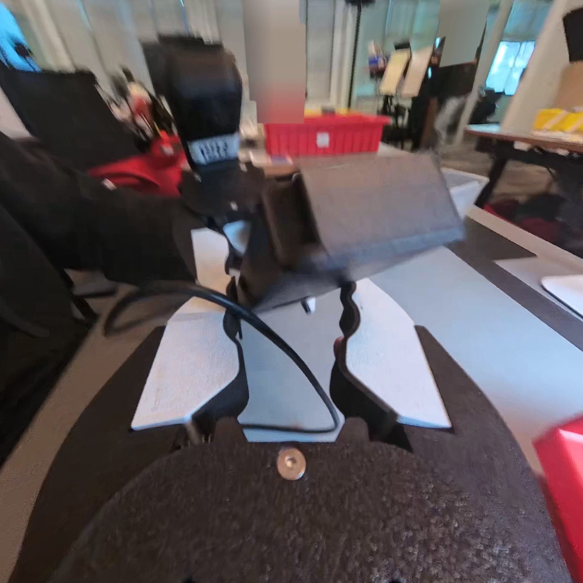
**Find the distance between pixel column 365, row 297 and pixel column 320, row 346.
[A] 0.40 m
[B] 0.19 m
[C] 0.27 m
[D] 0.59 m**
[B] 0.19 m

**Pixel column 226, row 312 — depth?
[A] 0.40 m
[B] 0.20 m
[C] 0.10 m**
[C] 0.10 m

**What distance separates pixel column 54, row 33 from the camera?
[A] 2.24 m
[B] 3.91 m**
[B] 3.91 m

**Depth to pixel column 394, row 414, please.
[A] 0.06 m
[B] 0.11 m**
[A] 0.06 m

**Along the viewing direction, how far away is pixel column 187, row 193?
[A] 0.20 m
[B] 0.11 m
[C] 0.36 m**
[A] 0.20 m

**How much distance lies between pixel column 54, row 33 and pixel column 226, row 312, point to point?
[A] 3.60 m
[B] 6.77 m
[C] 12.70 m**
[B] 6.77 m

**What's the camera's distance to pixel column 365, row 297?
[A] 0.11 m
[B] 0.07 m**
[A] 0.11 m

